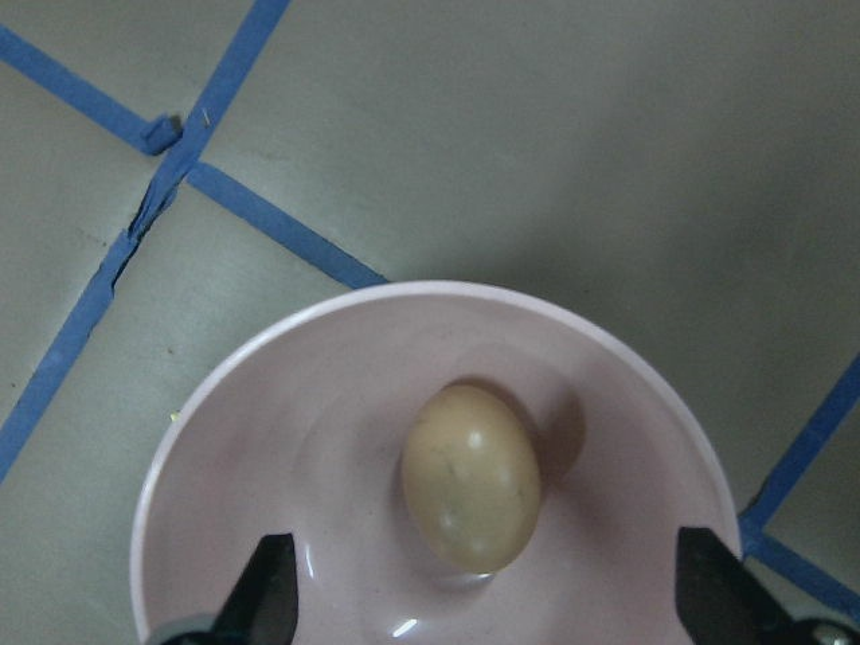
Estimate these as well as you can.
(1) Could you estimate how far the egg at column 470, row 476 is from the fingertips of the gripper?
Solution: 0.023 m.
